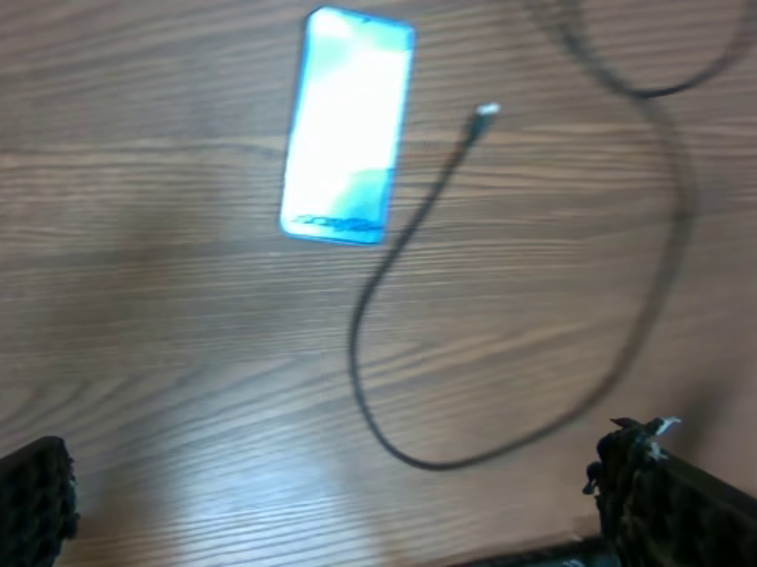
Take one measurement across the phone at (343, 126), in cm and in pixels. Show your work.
True span ≈ 7.9 cm
Edges: (294, 119), (400, 134)
Span in the image = √((400 - 294)² + (134 - 119)²) = 107 px
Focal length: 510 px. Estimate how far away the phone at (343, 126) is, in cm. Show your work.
Depth = focal length × true span / span in the image = 510 × 7.9 / 107 = 37.7 cm
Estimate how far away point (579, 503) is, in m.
0.463
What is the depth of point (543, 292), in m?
0.422
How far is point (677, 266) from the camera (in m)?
0.443
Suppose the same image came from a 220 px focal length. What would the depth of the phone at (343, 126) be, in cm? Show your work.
Depth = focal length × true span / span in the image = 220 × 7.9 / 107 = 16.2 cm
